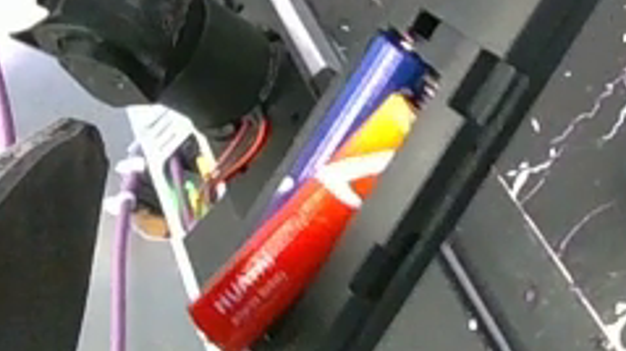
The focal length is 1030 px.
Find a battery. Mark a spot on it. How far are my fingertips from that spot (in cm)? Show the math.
Where the fingertips would meet: at (359, 176), depth: about 14.9 cm
Battery: at (252, 292), depth: about 14.1 cm
Forward = object depth - fingertip depth = 14.1 - 14.9 = -0.8 cm
Right of the fingertips: about -1.5 cm
Down from the fingertips: about 1.5 cm
Straight-line distance = sqrt(forward^2 + right^2 + down^2) = sqrt((-0.8)^2 + (-1.5)^2 + 1.5^2) = 2.3 cm
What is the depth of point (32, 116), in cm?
71.9
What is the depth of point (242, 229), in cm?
52.9
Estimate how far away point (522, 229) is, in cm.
43.5
